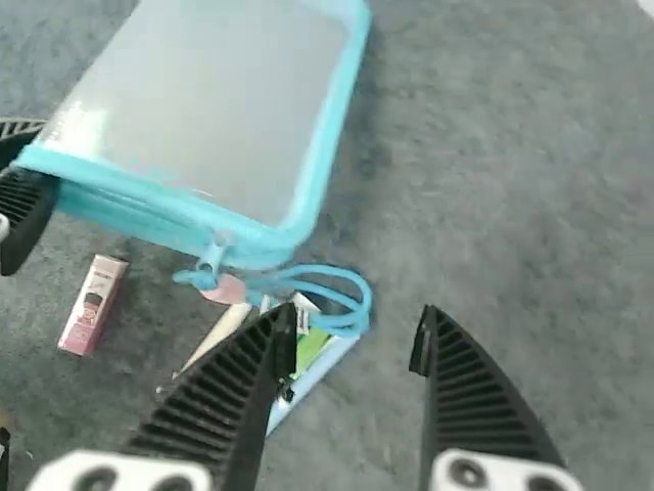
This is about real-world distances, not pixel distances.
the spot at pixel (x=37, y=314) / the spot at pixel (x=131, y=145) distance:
14 centimeters
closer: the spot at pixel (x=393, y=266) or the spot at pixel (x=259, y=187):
The spot at pixel (x=259, y=187)
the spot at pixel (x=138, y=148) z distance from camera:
21 centimeters
